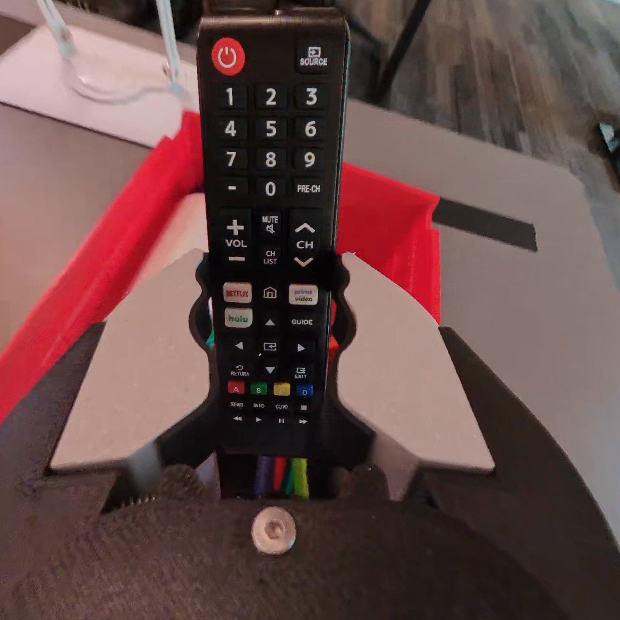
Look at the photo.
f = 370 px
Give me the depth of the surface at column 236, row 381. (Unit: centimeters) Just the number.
14.5
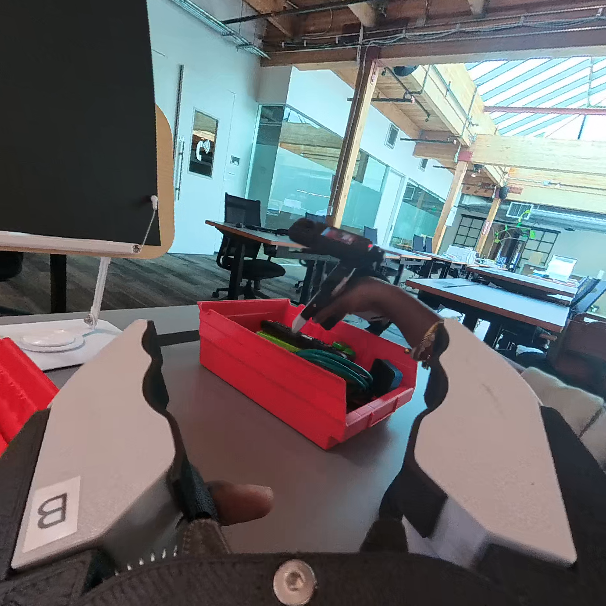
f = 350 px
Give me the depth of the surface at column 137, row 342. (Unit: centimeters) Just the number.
10.5
